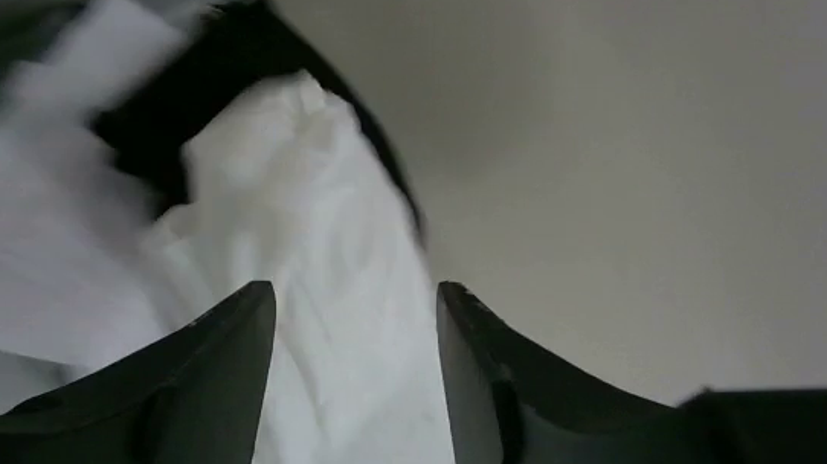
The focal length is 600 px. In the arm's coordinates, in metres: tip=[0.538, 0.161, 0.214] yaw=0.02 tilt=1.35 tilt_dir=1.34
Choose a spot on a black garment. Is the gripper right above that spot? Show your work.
Black garment: pixel (246, 46)
Going straight down, the gripper lands at: (48, 366)
Offset right in the image ≈ 0.015 m
Offset up in the image ≈ 0.127 m
Image right, in the arm's axes = (cos(yaw), sin(yaw)) = (cos(0.02), sin(0.02)) = (1.000, 0.020)
Image up, in the arm's axes = (-sin(yaw), cos(yaw)) = (-0.020, 1.000)
Move = offset right × image right + offset up × image up = 0.015 × (1.000, 0.020) + 0.127 × (-0.020, 1.000) = (0.012, 0.127) m
New position = tip + move = (0.538, 0.161) + (0.012, 0.127) = (0.550, 0.288) m
Length of the move = √(0.012² + 0.127²) = 0.128 m
Lined up (within 0.02 m)? 0.128 ≥ 0.02, so no
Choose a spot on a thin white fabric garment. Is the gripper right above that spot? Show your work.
Thin white fabric garment: pixel (19, 260)
Going straight down, the gripper lands at: (48, 366)
Offset right in the image ≈ -0.042 m
Offset up in the image ≈ 0.027 m
Image right, in the arm's axes = (cos(yaw), sin(yaw)) = (cos(0.02), sin(0.02)) = (1.000, 0.020)
Image up, in the arm's axes = (-sin(yaw), cos(yaw)) = (-0.020, 1.000)
Move = offset right × image right + offset up × image up = -0.042 × (1.000, 0.020) + 0.027 × (-0.020, 1.000) = (-0.043, 0.026) m
New position = tip + move = (0.538, 0.161) + (-0.043, 0.026) = (0.495, 0.187) m
Length of the move = √((-0.043)² + 0.026²) = 0.050 m
Lined up (within 0.02 m)? 0.050 ≥ 0.02, so no
